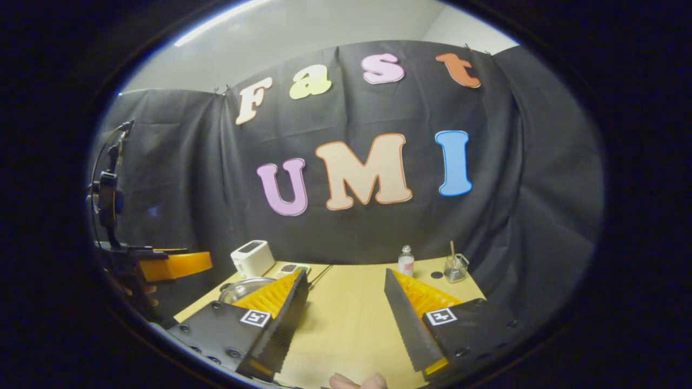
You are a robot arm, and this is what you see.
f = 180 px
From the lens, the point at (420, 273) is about 63.6 centimetres away.
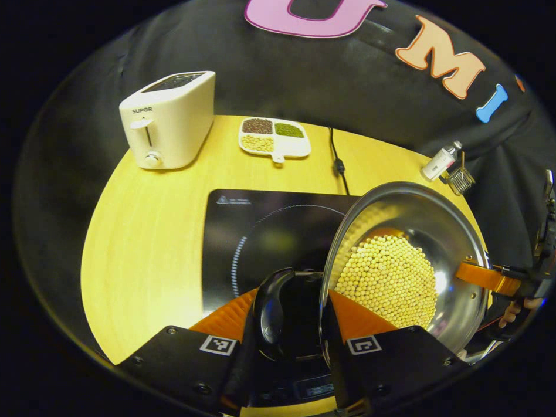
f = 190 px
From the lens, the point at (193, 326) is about 7.5 centimetres away.
